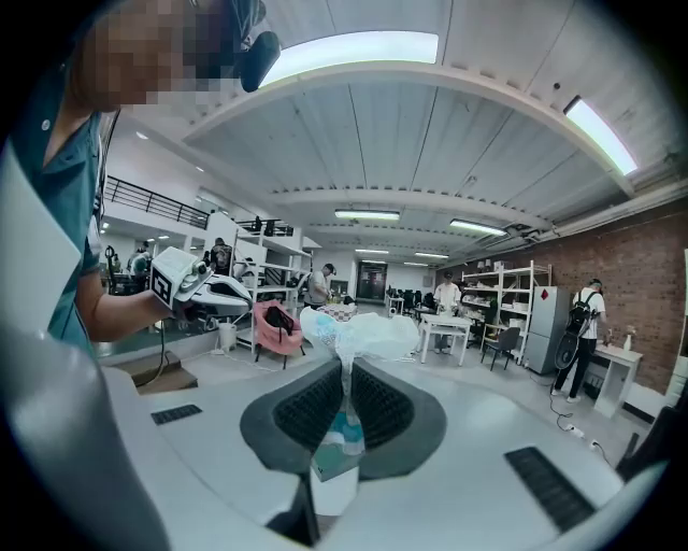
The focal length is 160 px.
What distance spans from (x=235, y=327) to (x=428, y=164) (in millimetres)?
4242

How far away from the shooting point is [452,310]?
3199 millimetres

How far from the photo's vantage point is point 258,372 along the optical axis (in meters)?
2.021

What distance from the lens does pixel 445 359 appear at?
9.342ft

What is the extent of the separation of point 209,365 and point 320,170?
3647mm

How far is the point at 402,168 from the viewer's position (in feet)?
7.237

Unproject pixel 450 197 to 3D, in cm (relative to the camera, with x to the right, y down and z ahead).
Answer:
(206.9, -155.1, 263.2)

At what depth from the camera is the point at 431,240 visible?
17.947 feet

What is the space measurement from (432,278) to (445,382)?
6.384 metres

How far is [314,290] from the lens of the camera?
3431 millimetres

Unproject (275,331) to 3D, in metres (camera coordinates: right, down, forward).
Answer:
(-1.011, 0.805, 2.197)

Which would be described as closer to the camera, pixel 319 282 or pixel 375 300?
pixel 319 282

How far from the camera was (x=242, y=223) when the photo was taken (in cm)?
919.8

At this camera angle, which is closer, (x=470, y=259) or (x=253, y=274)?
(x=253, y=274)

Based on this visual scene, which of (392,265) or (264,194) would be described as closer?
(264,194)

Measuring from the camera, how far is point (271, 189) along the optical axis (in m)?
3.157

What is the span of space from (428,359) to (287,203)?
4.569 meters

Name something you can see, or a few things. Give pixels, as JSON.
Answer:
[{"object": "crumpled wrapper", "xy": [362, 335]}]
